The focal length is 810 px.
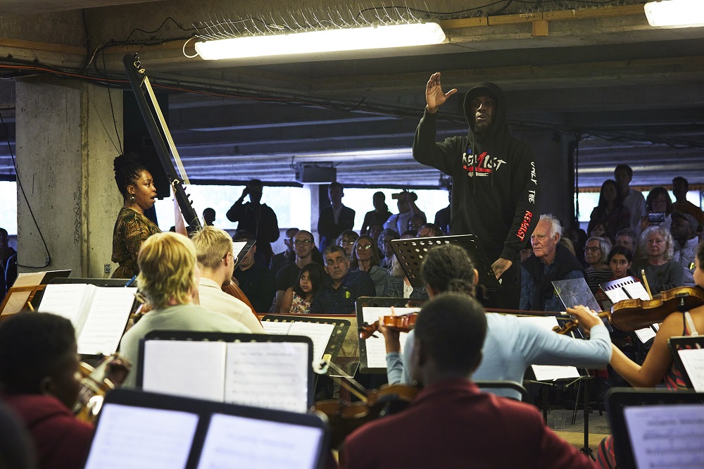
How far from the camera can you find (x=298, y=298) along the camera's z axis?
22.0 ft

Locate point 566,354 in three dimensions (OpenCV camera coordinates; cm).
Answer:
(76, 43, 287)

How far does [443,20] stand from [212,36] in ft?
5.88

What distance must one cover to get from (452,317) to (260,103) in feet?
31.3

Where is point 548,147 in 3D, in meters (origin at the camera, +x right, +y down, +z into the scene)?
(2.73, -1.20, 11.16)

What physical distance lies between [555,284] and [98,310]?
2.62 meters

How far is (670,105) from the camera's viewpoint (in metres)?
9.85

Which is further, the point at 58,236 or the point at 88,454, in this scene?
the point at 58,236

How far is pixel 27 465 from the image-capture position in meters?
0.88

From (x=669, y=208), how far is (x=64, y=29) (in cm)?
682

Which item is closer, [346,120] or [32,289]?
[32,289]

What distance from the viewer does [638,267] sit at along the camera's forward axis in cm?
689

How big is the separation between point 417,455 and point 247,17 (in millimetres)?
5104

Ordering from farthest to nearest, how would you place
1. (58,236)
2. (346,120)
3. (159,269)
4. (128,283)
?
(346,120) → (58,236) → (128,283) → (159,269)

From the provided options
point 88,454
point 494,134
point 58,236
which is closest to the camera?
point 88,454

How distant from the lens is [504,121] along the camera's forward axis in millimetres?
5434

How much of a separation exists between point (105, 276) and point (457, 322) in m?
5.65

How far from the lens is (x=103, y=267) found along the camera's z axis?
23.4 feet

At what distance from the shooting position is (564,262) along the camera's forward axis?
6.42 meters

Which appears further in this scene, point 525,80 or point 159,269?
point 525,80

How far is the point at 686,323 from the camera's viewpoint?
329cm

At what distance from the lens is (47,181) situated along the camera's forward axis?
704cm

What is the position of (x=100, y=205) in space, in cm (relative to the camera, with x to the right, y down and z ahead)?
(-222, -26, 710)
